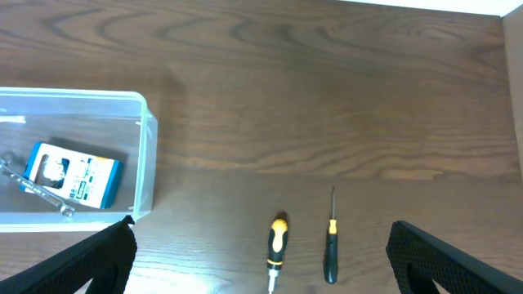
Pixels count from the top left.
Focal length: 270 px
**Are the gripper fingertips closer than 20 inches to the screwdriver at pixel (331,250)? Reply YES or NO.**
YES.

